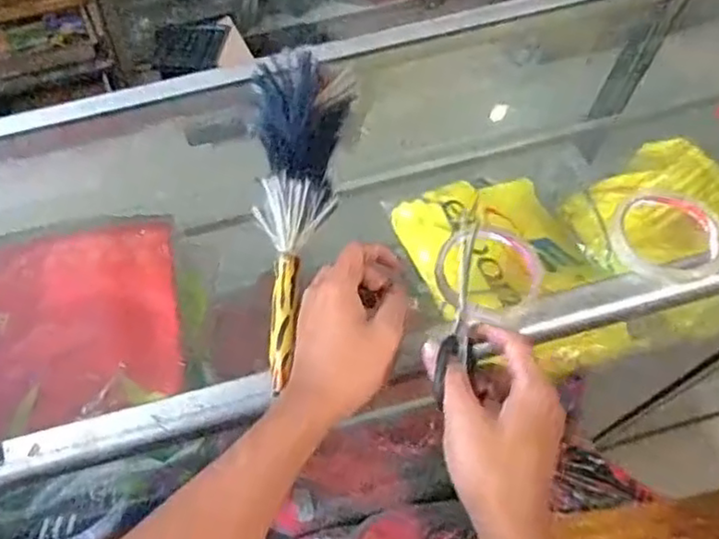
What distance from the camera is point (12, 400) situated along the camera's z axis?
2.025 ft

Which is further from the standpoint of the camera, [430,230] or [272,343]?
[430,230]

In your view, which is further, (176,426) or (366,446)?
(366,446)

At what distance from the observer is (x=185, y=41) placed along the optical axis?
178.6 cm

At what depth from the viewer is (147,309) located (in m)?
0.691

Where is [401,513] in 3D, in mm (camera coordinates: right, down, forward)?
(70, 435, 1175)

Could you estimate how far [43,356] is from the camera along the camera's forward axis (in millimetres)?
647

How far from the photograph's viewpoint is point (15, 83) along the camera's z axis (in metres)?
1.676

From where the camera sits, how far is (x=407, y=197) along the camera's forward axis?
88.0 cm

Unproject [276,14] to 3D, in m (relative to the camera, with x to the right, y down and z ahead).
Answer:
(-0.258, -0.768, 1.952)

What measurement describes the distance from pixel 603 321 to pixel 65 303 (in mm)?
540

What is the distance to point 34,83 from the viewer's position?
66.98 inches

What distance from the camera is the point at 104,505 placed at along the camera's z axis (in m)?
0.659

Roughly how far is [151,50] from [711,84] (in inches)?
52.66

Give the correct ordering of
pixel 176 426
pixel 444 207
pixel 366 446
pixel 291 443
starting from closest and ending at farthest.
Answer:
pixel 291 443, pixel 176 426, pixel 444 207, pixel 366 446

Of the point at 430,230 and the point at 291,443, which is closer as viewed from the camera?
the point at 291,443

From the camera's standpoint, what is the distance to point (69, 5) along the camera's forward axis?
60.36 inches

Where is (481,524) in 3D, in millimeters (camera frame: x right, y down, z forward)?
(75, 162, 426)

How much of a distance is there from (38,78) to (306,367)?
1.592 meters

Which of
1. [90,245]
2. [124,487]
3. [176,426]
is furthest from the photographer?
[90,245]

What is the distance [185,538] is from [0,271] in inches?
18.41

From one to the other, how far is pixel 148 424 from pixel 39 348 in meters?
0.239

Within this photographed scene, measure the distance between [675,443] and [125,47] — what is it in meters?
1.726
